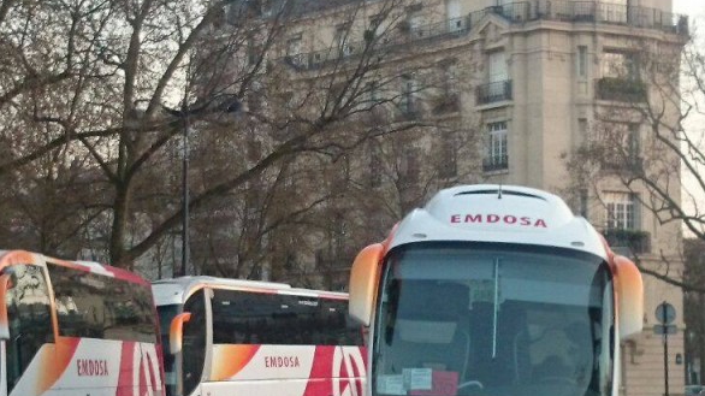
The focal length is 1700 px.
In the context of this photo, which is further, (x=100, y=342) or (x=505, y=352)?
(x=100, y=342)

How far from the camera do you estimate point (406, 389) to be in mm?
14905

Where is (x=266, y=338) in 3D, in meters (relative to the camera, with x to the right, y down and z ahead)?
(-1.72, 2.82, 33.98)

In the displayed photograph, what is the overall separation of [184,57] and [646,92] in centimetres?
2617

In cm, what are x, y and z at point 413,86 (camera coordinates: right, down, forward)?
(135, -248, 3784)

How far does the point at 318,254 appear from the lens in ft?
180

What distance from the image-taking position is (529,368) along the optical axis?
48.8 feet

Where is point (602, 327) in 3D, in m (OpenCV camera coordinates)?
(2.24, 1.17, 15.25)

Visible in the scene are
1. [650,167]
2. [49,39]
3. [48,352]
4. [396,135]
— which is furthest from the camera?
[650,167]

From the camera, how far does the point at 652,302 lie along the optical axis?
7251 cm

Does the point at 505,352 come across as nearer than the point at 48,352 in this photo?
Yes

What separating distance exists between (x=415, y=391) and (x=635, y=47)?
4562cm

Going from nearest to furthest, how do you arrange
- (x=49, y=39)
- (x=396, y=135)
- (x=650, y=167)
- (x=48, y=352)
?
(x=48, y=352) < (x=49, y=39) < (x=396, y=135) < (x=650, y=167)

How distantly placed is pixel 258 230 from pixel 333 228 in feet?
8.27

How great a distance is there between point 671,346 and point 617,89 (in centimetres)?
2302

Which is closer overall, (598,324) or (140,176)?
(598,324)

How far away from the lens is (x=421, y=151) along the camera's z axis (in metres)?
53.4

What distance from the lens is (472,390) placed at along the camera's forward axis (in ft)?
48.5

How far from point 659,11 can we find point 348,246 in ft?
83.8

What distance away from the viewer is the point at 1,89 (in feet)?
93.5

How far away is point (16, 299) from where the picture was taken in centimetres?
2012

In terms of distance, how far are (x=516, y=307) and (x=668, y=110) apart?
5335 centimetres

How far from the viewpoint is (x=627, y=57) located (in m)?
59.0
